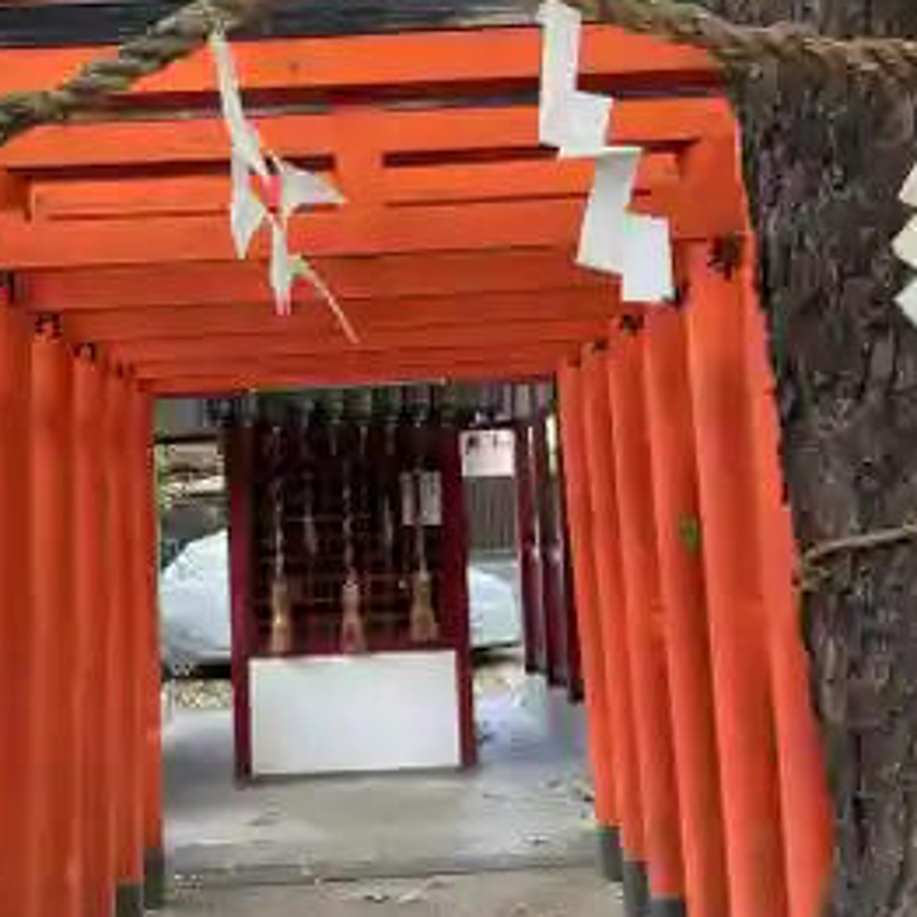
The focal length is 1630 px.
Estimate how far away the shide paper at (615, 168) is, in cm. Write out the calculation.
Endpoints: (547, 0), (642, 304)
True size: about 34.4 cm
Apparent size = sqrt((642 - 547)^2 + (304 - 0)^2) = 318 px
Distance = focal length * true size / apparent size = 1630 * 34.4 / 318 = 176.3 cm
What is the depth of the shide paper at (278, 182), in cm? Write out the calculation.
Endpoints: (214, 32), (356, 343)
True size: about 36.1 cm
Apparent size = sqrt((356 - 214)^2 + (343 - 32)^2) = 342 px
Distance = focal length * true size / apparent size = 1630 * 36.1 / 342 = 172.1 cm
